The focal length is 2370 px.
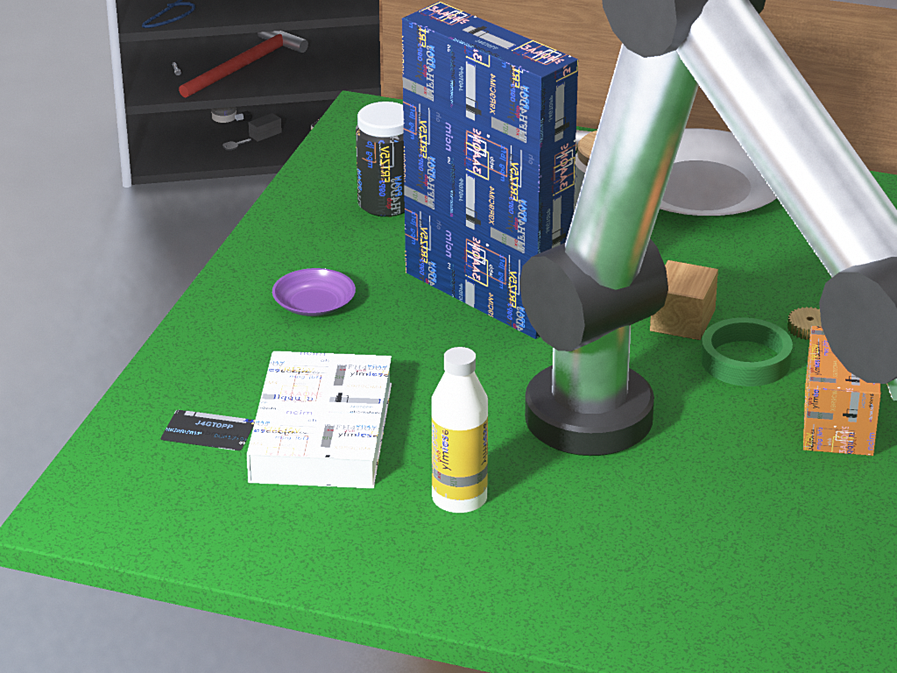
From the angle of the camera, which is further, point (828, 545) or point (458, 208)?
point (458, 208)

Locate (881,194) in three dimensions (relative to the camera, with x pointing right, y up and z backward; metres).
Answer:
(0.364, 0.119, -1.993)

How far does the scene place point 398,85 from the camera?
3234 millimetres

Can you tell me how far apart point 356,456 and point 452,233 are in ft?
1.180

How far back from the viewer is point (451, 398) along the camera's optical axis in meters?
2.241

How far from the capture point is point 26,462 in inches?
151.69

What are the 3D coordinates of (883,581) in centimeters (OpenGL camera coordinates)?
(40.6, -22.9, -221.7)

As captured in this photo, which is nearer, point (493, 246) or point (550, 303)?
point (550, 303)

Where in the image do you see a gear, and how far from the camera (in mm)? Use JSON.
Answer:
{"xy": [803, 322], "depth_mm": 2564}

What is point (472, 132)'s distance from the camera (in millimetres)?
2494

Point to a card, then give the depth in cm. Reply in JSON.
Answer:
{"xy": [208, 429], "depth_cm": 242.1}

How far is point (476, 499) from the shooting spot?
90.71 inches

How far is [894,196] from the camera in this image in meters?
2.814

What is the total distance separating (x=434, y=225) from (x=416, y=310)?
0.095 metres

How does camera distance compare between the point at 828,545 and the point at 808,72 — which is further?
the point at 808,72

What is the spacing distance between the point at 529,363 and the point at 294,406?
0.903ft

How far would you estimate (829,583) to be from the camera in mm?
2215

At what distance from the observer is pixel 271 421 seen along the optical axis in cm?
237.4

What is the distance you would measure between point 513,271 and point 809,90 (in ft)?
1.916
